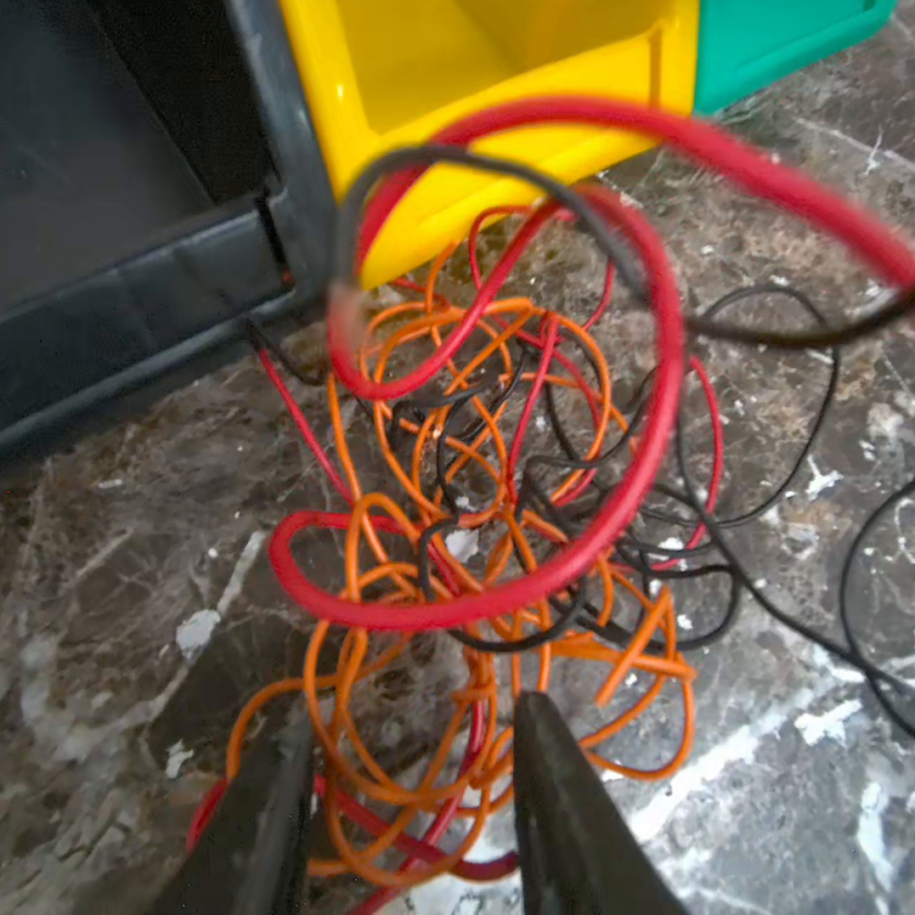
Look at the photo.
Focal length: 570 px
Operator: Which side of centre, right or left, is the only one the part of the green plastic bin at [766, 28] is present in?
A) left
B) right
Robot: B)
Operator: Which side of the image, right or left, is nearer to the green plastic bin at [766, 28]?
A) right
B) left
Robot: A)
